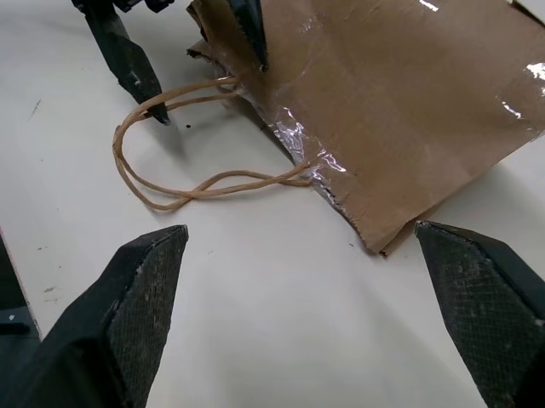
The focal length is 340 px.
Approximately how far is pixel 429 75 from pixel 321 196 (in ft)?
0.279

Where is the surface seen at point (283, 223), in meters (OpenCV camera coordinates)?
(0.009, 0.011, 0.189)

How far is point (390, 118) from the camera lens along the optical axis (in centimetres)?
17.8

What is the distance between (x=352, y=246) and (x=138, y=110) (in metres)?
0.137

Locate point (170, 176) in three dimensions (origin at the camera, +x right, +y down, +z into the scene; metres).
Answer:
(-0.057, -0.016, 0.197)

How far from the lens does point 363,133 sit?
0.186 m

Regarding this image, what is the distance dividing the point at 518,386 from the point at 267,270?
0.396 feet

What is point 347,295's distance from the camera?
0.561ft

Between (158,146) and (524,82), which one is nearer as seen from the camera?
(524,82)

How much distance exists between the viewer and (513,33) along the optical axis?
15.1cm

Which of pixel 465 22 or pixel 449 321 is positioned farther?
pixel 465 22

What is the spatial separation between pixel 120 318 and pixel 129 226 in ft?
0.414

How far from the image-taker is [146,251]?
0.245ft

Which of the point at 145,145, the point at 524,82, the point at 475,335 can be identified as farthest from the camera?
the point at 145,145

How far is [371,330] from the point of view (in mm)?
160

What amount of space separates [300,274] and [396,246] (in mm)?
59

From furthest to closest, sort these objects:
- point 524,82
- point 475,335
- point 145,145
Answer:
point 145,145 > point 524,82 > point 475,335

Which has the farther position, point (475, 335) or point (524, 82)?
point (524, 82)

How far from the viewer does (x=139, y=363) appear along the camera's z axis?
67mm

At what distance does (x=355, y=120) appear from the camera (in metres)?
0.187

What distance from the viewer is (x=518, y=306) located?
62 mm

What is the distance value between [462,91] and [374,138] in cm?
4.7

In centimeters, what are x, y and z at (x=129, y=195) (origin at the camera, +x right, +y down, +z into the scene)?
(-7.8, -0.5, 18.7)
